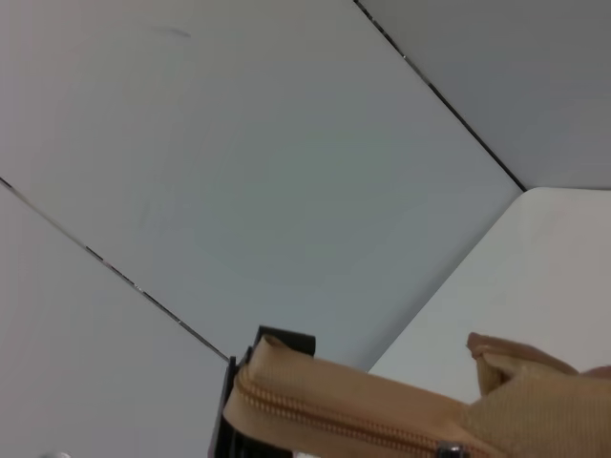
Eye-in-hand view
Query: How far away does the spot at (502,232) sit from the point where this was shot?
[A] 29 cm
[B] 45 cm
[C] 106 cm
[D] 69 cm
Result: [D] 69 cm
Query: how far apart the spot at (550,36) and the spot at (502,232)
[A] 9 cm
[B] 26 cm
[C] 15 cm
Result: [B] 26 cm
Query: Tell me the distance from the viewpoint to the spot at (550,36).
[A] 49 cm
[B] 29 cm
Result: [A] 49 cm
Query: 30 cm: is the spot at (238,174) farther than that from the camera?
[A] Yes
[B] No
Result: [A] Yes
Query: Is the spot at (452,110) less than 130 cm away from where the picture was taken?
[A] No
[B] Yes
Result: [B] Yes
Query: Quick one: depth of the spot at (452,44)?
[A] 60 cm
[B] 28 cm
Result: [A] 60 cm
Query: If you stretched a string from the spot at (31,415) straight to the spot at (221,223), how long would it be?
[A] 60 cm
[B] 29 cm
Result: [B] 29 cm
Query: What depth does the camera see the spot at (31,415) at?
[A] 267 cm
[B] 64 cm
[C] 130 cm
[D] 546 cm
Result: [B] 64 cm
